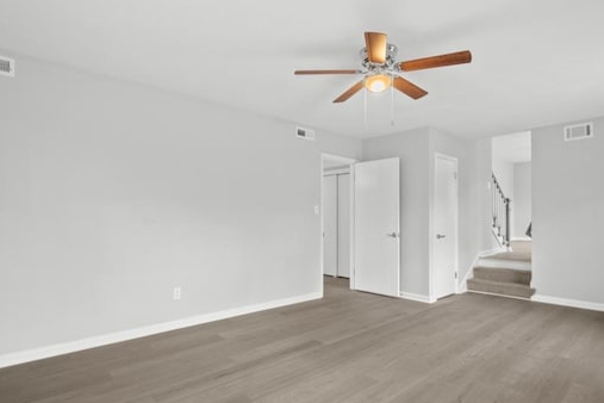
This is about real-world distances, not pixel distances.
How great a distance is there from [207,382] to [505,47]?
3.54 meters

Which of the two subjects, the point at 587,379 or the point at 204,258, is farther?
the point at 204,258

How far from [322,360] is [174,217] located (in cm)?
216

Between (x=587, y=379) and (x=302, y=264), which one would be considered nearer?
(x=587, y=379)

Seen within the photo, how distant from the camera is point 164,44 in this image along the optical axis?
9.27ft

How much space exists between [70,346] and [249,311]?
198 centimetres

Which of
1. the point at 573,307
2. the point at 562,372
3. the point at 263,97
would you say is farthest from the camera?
the point at 573,307

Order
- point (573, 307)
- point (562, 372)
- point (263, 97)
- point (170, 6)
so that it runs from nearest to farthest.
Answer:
point (170, 6) < point (562, 372) < point (263, 97) < point (573, 307)

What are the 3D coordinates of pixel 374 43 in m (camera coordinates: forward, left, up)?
(2.24, -0.46, 1.01)

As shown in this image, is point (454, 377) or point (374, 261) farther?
point (374, 261)

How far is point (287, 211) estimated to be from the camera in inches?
194

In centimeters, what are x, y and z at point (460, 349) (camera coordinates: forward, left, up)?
(326, -151, -141)

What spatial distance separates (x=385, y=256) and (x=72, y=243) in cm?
422

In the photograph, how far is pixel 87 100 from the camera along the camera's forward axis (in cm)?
327

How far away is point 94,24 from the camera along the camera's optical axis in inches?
99.5

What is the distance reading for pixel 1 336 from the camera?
2.76m

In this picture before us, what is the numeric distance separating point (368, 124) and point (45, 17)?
154 inches

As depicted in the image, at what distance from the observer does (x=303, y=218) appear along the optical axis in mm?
5125

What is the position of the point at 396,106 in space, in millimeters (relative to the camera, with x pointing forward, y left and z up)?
(4321, -1162, 1167)

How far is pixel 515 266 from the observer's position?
19.2 ft

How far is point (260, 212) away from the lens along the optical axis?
4.60 m

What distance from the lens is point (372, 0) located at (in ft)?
7.38

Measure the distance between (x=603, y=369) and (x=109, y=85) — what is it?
5.13 meters
